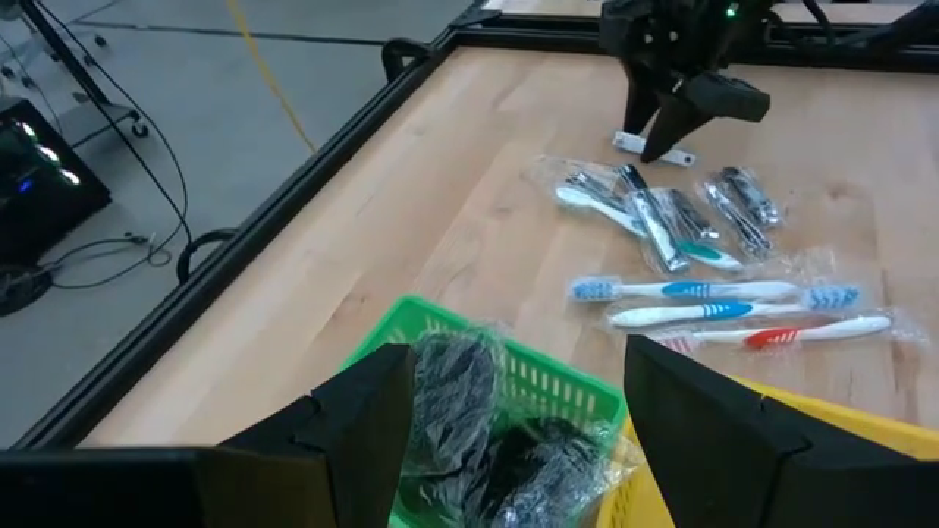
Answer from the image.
How far away along the pointing direction is the green tray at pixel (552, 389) from the gripper fingertips?
Answer:
131 millimetres.
What's the sideways correction so the jaws line up with the green tray?
Answer:
Right 34 millimetres.
